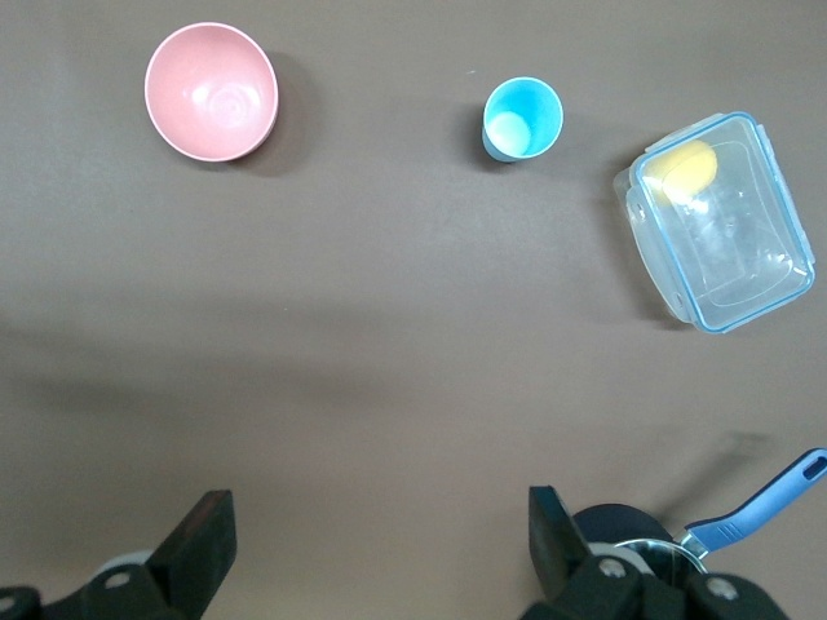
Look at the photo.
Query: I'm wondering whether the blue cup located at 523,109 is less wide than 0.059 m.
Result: No
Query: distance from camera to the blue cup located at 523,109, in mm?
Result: 537 mm.
